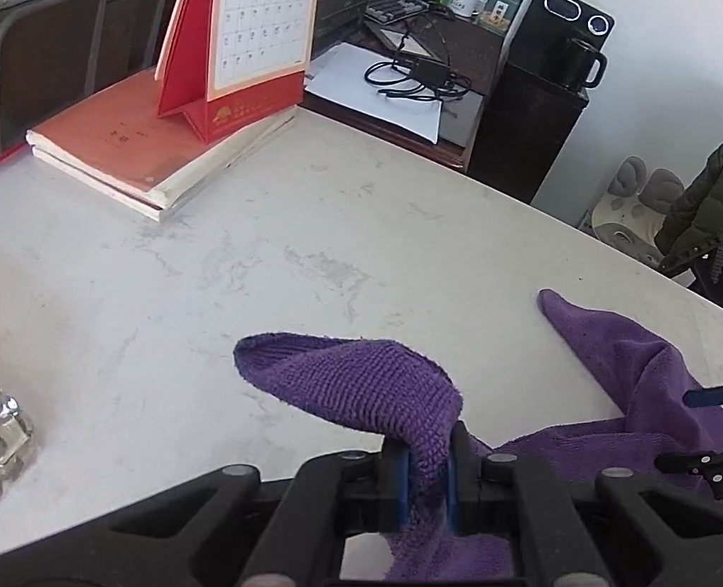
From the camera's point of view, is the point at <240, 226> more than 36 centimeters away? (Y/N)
Y
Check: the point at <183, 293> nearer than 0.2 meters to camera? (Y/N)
N
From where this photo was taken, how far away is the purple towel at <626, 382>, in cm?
Around 41.9 centimeters
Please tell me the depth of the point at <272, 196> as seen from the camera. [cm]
Around 50.6 centimeters
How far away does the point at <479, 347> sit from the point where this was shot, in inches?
Around 17.1 inches
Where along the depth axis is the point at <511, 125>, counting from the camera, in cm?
Around 170.9 centimeters
